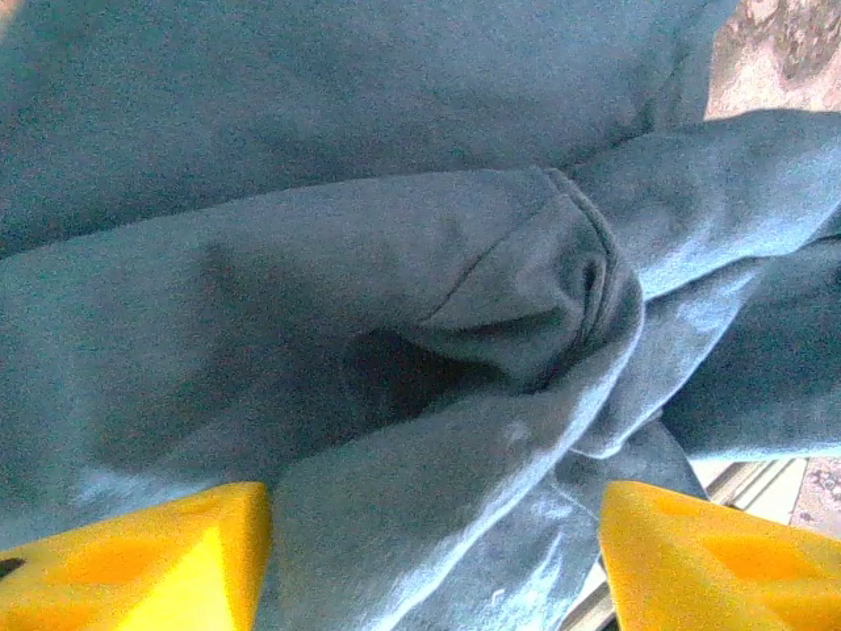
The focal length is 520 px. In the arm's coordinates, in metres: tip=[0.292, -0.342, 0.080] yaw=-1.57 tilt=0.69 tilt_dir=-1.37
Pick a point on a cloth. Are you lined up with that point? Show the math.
Cloth: pixel (427, 268)
Spot straight below the gripper: (434, 510)
Error right in the picture ≈ 0.012 m
Error up in the picture ≈ 0.040 m
Picture right, in the arm's axes = (cos(yaw), sin(yaw)) = (cos(-1.57), sin(-1.57)) = (0.001, -1.000)
Picture up, in the arm's axes = (-sin(yaw), cos(yaw)) = (1.000, 0.001)
Move = error right × picture right + error up × picture up = 0.012 × (0.001, -1.000) + 0.040 × (1.000, 0.001) = (0.040, -0.012) m
Goal = tip + move = (0.292, -0.342) + (0.040, -0.012) = (0.332, -0.354) m
Length of the move = √(0.040² + (-0.012)²) = 0.042 m
Lined up (within 0.02 m)? 0.042 ≥ 0.02, so no
